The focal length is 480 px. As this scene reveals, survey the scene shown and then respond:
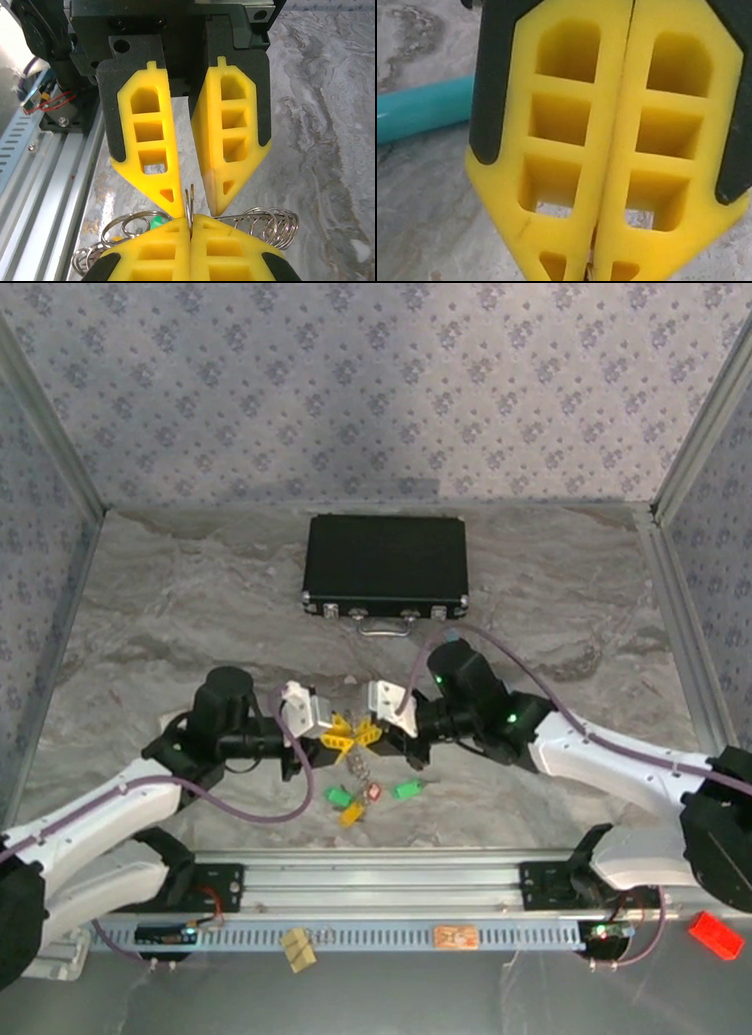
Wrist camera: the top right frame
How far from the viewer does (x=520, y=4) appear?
0.085m

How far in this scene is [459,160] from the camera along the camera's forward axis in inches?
13.80

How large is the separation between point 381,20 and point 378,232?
29.0cm

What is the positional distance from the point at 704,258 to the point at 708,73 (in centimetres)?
23.5

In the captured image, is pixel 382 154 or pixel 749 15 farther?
pixel 382 154

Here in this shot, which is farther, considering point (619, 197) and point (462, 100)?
point (462, 100)

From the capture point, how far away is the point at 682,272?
0.285 metres

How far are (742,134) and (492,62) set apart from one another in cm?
4.5

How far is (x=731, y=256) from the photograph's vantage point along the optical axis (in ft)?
0.976

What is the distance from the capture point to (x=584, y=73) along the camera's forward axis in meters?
0.096

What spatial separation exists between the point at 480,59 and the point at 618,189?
0.110 ft

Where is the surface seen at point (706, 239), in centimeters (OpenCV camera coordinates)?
(2.5, 1.7, 8.4)

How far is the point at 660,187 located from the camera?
88 millimetres

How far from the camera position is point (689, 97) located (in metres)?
0.083

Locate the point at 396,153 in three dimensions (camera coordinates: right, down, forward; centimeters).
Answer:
(-12.6, 1.0, 35.3)

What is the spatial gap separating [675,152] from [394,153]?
0.981 ft

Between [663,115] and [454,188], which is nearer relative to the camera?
[663,115]

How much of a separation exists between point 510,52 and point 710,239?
4.8 centimetres

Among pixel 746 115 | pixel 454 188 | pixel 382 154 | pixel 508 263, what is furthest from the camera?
pixel 382 154

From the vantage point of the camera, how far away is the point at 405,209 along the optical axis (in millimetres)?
312

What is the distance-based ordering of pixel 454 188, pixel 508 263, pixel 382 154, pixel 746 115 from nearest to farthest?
1. pixel 746 115
2. pixel 508 263
3. pixel 454 188
4. pixel 382 154

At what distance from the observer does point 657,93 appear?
8.3 cm

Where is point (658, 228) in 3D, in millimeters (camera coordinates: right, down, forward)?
(19, 18, 96)
